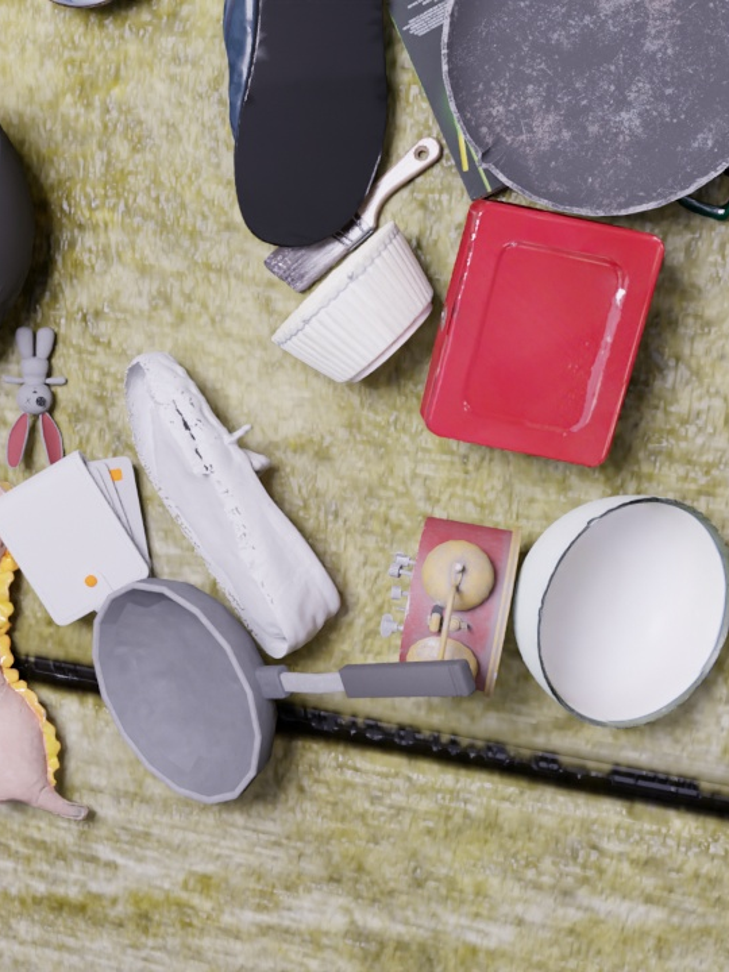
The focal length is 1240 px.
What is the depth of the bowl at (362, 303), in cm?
85.4
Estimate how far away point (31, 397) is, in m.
0.969
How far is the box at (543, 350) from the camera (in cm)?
81.3
